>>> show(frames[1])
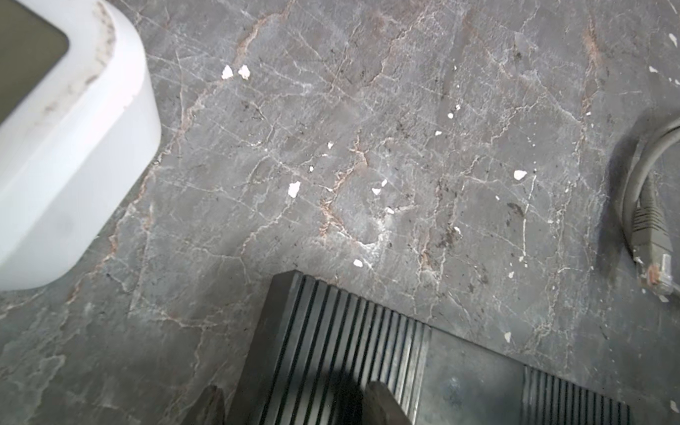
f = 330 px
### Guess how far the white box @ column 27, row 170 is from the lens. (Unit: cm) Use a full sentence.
The distance between the lens and the white box @ column 27, row 170 is 6.2 cm.

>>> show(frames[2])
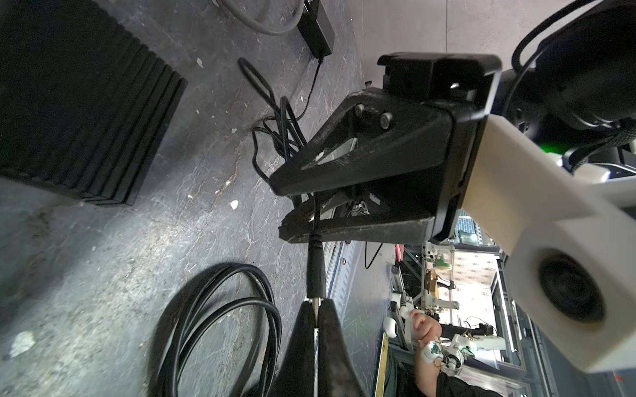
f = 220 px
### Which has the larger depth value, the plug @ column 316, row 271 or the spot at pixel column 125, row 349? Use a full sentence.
In this photo, of the plug @ column 316, row 271 and the spot at pixel column 125, row 349, the more distant one is the spot at pixel column 125, row 349.

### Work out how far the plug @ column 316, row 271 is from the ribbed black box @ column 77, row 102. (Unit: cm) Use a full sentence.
The estimated distance from the ribbed black box @ column 77, row 102 to the plug @ column 316, row 271 is 10.6 cm.

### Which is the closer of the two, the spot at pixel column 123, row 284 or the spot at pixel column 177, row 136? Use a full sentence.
In the comparison between the spot at pixel column 123, row 284 and the spot at pixel column 177, row 136, the closer to the camera is the spot at pixel column 123, row 284.

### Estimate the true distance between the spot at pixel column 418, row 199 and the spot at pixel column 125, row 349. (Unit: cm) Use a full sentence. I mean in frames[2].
The actual distance between the spot at pixel column 418, row 199 and the spot at pixel column 125, row 349 is close to 17.0 cm.

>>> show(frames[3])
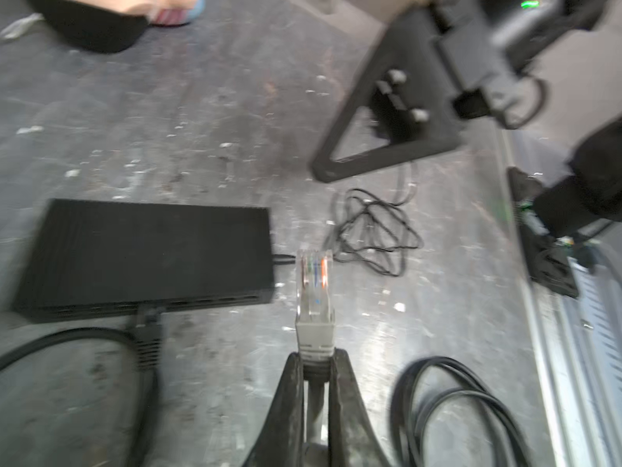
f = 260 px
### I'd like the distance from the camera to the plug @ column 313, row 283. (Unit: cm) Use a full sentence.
The plug @ column 313, row 283 is at a depth of 8.9 cm.

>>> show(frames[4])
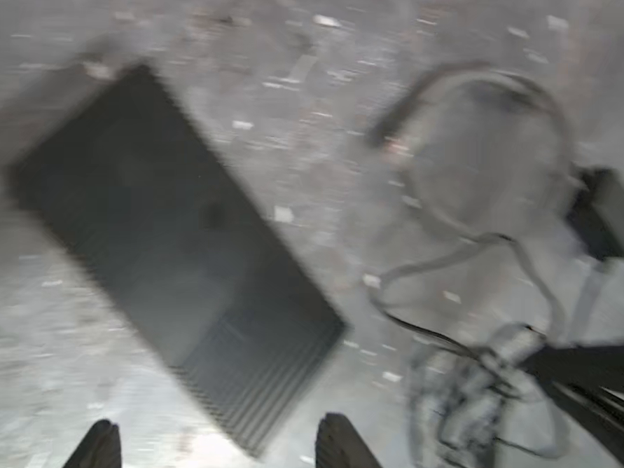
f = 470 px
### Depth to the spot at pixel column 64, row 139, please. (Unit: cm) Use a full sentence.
In this image, the depth of the spot at pixel column 64, row 139 is roughly 14.9 cm.

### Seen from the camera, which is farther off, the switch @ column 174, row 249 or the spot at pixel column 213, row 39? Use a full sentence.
Of the two, the switch @ column 174, row 249 and the spot at pixel column 213, row 39, the farther is the spot at pixel column 213, row 39.

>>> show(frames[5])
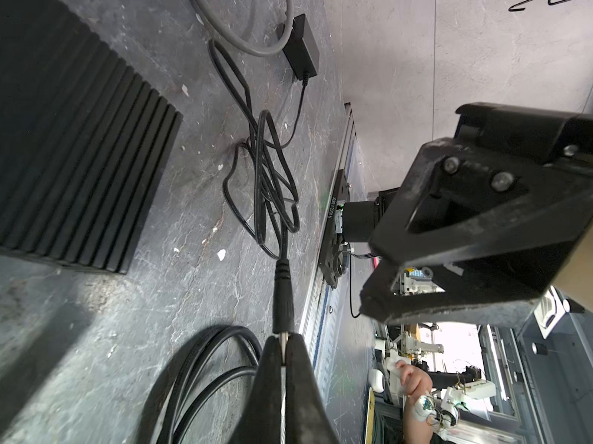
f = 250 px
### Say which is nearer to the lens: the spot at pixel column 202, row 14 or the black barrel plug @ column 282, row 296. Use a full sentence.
Weighing the spot at pixel column 202, row 14 against the black barrel plug @ column 282, row 296 for camera distance, the nearer is the black barrel plug @ column 282, row 296.

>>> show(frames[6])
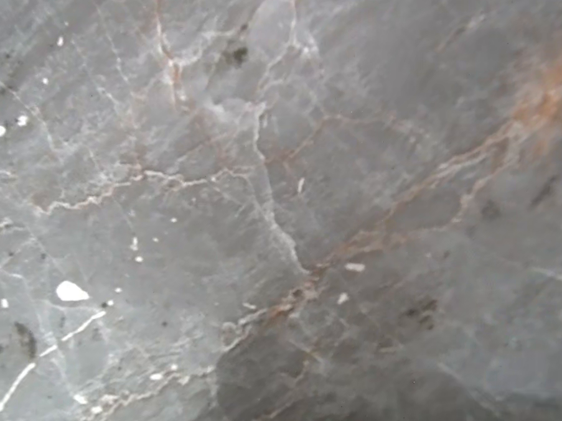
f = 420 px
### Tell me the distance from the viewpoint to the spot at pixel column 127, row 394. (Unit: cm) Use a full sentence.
Seen from the camera, the spot at pixel column 127, row 394 lies at a depth of 10.4 cm.

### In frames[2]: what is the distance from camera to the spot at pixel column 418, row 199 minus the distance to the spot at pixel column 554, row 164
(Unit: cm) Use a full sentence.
From the camera, the spot at pixel column 418, row 199 is more distant than the spot at pixel column 554, row 164 by 4.6 cm.

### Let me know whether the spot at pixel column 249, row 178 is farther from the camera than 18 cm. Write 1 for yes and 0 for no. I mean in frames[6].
0

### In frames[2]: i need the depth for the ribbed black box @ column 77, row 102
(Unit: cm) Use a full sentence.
In camera coordinates, the ribbed black box @ column 77, row 102 has a depth of 8.0 cm.

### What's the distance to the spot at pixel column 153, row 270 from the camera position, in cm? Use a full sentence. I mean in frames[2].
From where the picture was taken, the spot at pixel column 153, row 270 is about 12.8 cm away.

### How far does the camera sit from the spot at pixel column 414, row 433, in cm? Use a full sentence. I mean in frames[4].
The range from the camera to the spot at pixel column 414, row 433 is 27.5 cm.

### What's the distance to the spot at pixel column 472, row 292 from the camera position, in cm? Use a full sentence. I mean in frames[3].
In camera coordinates, the spot at pixel column 472, row 292 has a depth of 27.6 cm.

